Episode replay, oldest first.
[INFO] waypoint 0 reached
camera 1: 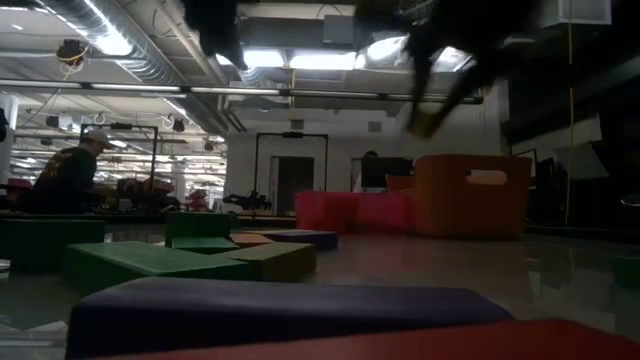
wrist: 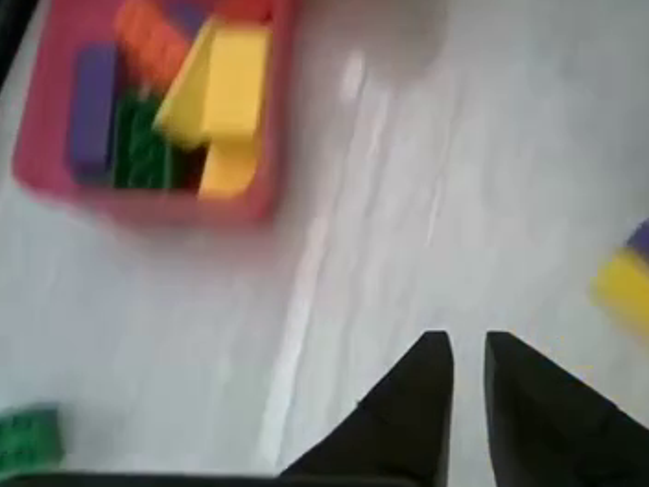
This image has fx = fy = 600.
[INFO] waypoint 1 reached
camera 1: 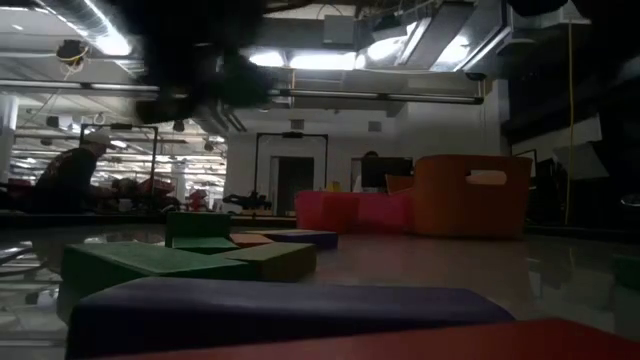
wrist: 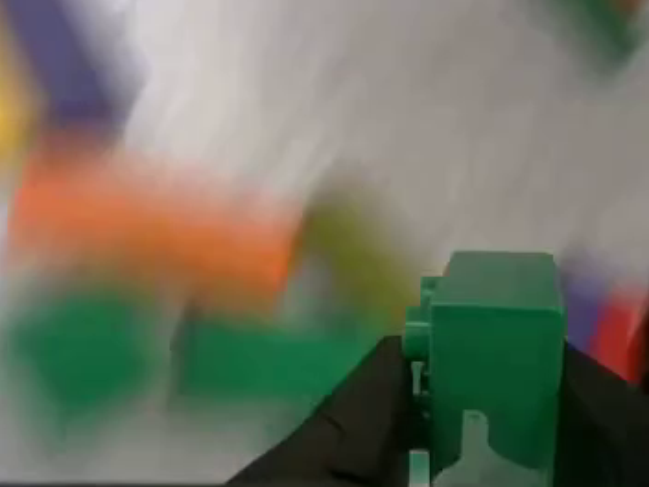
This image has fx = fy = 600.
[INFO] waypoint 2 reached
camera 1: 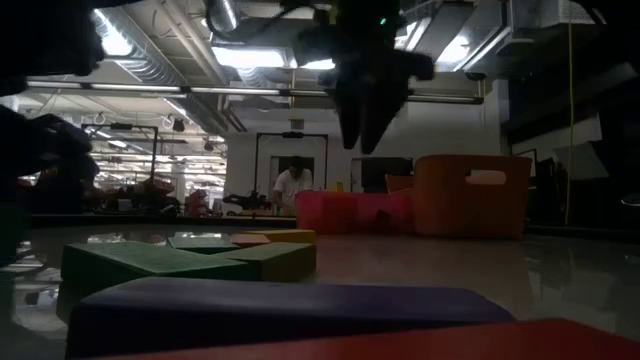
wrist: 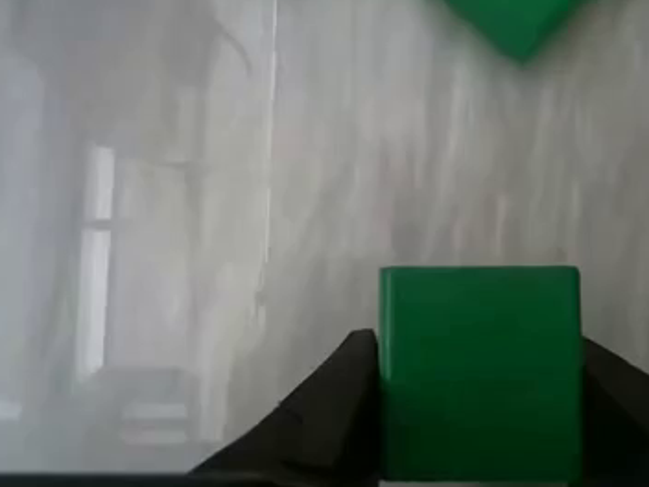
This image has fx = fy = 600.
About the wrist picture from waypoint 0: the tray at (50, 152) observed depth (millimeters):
330
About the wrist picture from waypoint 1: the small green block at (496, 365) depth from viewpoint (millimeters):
81
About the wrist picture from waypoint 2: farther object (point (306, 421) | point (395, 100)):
point (395, 100)
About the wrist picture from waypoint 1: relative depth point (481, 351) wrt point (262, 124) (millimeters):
-117
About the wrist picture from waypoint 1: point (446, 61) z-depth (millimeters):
235
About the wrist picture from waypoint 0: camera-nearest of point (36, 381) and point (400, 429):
point (400, 429)
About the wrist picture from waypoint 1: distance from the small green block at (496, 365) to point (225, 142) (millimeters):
132
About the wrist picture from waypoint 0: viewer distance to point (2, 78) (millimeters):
413
